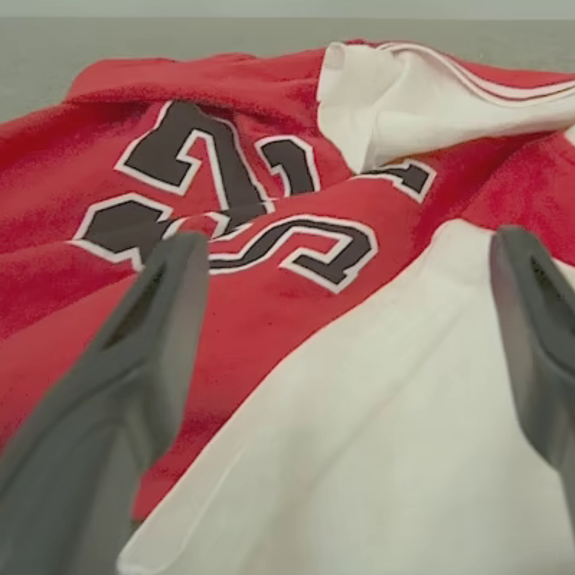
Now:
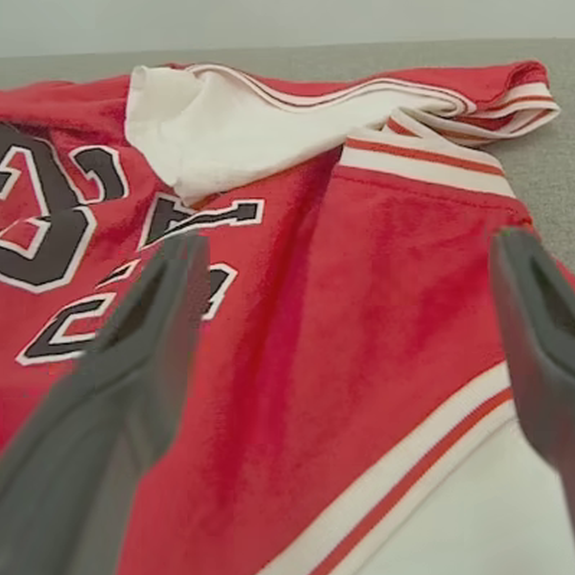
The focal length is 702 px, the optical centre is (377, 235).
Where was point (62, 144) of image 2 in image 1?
[247, 131]
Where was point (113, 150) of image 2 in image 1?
[305, 143]
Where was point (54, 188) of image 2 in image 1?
[234, 180]
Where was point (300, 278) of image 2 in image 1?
hidden
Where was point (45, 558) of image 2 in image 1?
on the gripper
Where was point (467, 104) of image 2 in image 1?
out of view
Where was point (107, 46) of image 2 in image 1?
[270, 8]
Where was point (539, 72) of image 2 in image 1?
out of view
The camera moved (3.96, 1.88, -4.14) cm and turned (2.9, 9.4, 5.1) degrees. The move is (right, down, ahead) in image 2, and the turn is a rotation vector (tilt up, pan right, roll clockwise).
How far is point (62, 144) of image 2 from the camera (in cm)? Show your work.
In image 1: (247, 131)
Lens distortion: small
Corrected for the turn = (247, 131) rotated by (-2.9, -9.4, -5.1) degrees = (117, 181)
Parallax in x = 117 − 62 = 55 px
Pixels from centre = 117 − 377 = -260 px
Depth = (focal length × move right − pixels from centre × move ahead) ÷ parallax = (702 × 3.96 − (-260) × (-4.14)) ÷ 55 = (2779.92 − 1076.4) ÷ 55 = 1703.52 ÷ 55 = 31.0 cm
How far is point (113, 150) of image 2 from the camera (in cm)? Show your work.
In image 1: (305, 143)
Lens distortion: small
Corrected for the turn = (305, 143) rotated by (-2.9, -9.4, -5.1) degrees = (180, 189)
Parallax in x = 180 − 113 = 67 px
Pixels from centre = 180 − 377 = -197 px
Depth = (focal length × move right − pixels from centre × move ahead) ÷ parallax = (702 × 3.96 − (-197) × (-4.14)) ÷ 67 = (2779.92 − 815.58) ÷ 67 = 1964.34 ÷ 67 = 29.3 cm
